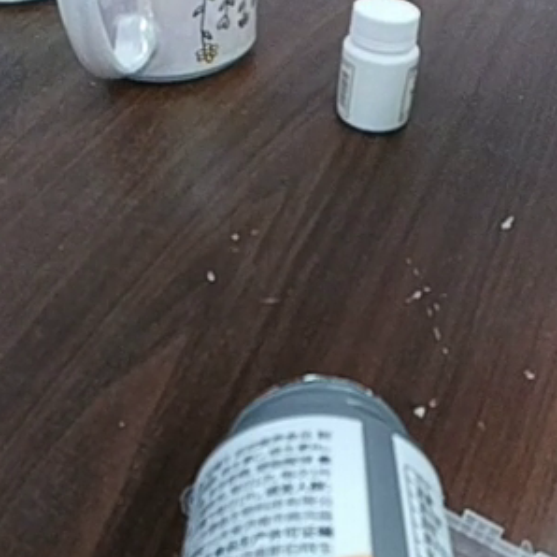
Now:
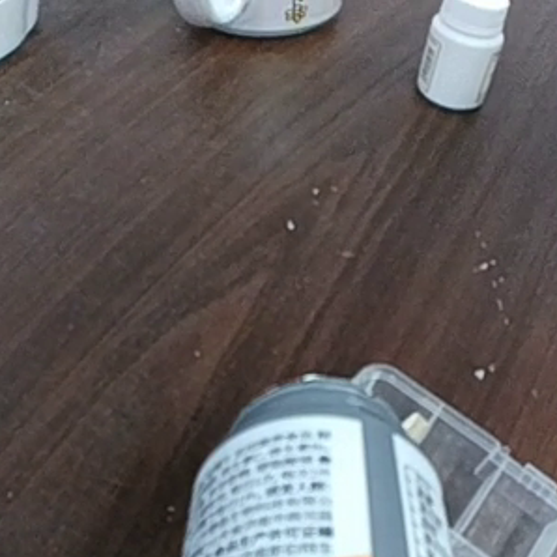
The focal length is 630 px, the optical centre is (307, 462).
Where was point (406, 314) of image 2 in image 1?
[337, 357]
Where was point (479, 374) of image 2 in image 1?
[419, 412]
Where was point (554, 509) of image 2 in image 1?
[501, 554]
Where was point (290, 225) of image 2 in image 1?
[210, 276]
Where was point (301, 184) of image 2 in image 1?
[220, 231]
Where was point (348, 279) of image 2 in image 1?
[273, 327]
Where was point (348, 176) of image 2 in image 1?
[269, 217]
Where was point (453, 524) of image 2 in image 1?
out of view
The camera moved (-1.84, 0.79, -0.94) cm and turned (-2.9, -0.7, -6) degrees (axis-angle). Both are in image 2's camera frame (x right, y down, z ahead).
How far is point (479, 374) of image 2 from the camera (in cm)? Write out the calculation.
Same point in image 1: (419, 412)
Lens distortion: too large to triangulate
Depth ≈ 20.9 cm
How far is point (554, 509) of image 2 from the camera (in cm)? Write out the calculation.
Same point in image 1: (501, 554)
Lens distortion: too large to triangulate
Depth ≈ 18.0 cm
